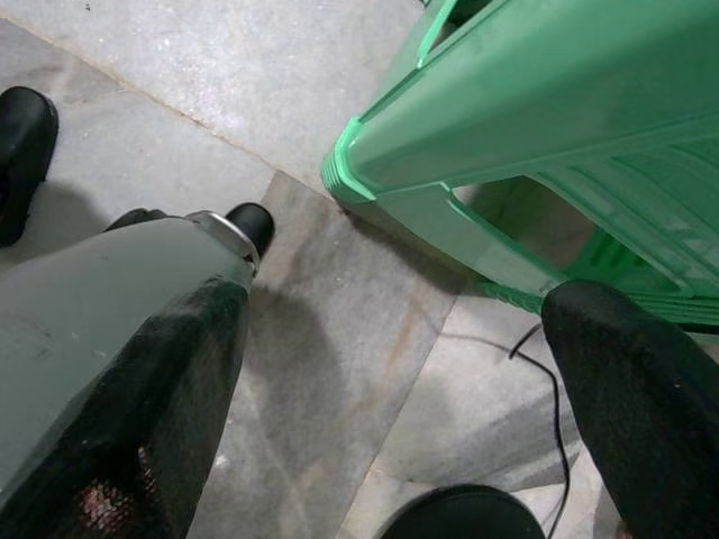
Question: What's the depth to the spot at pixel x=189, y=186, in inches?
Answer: 22.9

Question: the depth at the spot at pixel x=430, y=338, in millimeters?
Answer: 648

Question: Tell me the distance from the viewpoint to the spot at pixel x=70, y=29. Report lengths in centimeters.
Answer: 54.1

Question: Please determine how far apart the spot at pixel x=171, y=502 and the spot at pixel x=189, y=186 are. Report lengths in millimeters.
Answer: 565

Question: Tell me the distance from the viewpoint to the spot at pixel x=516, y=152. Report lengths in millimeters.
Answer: 219

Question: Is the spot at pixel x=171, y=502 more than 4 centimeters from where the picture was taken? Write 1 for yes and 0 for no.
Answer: 1

